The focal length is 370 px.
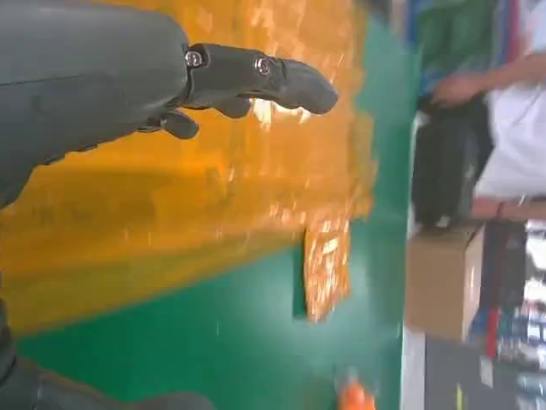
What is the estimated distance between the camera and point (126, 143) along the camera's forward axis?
24.4 centimetres

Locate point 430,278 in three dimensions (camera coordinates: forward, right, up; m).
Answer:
(0.820, 0.347, -0.162)

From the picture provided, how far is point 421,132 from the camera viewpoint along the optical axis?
0.856 m

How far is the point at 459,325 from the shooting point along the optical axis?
79.4 cm

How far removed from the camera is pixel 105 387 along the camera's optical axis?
24.2cm

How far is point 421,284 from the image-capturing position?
0.830 m

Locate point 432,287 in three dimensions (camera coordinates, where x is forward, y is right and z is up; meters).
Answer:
(0.818, 0.351, -0.182)

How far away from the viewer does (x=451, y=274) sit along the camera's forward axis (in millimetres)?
799

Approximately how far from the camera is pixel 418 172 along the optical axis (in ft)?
2.793

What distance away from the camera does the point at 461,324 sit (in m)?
0.793

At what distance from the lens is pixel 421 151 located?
85.1 cm

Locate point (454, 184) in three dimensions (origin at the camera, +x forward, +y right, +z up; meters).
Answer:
(0.829, 0.402, 0.046)
